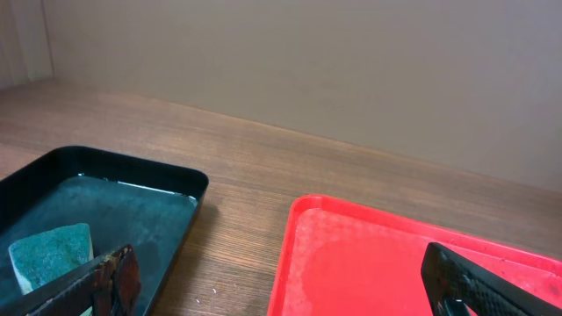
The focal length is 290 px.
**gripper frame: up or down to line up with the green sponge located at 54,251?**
Down.

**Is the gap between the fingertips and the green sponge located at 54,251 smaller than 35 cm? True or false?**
True.

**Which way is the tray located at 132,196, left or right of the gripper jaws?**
Left.

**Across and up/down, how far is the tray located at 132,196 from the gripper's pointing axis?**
18.0 cm left, 11.8 cm down.

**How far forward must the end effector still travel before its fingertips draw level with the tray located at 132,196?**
21.6 cm.

